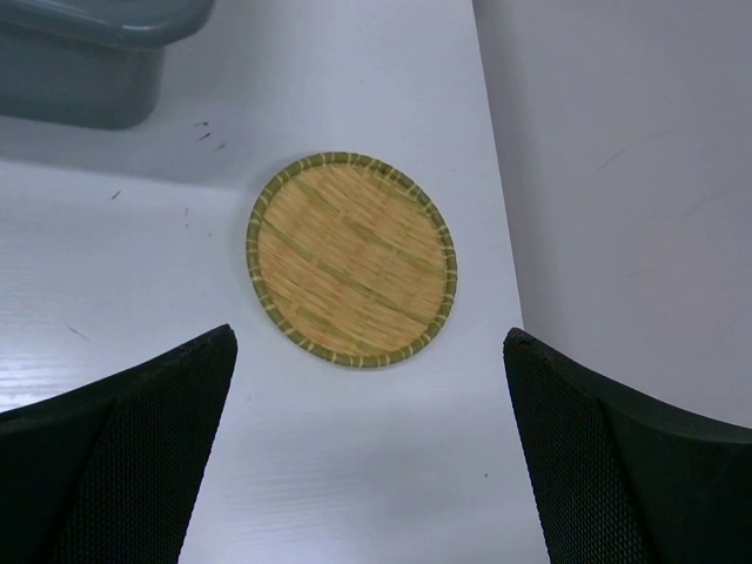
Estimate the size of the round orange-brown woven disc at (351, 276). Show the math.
Physical span ≈ 17.3 cm
Edge pixels: (351, 154), (351, 366)
Span in the image = 366 - 154 = 212 px
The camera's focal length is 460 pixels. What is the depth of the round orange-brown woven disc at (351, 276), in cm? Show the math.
Depth = focal length · physical span / span in the image = 460 · 17.3 / 212 = 37.5 cm
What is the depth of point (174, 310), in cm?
31.4
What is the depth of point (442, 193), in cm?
44.3
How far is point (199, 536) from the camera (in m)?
0.28
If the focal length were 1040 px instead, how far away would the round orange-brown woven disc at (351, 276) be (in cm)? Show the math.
Depth = focal length · physical span / span in the image = 1040 · 17.3 / 212 = 84.9 cm
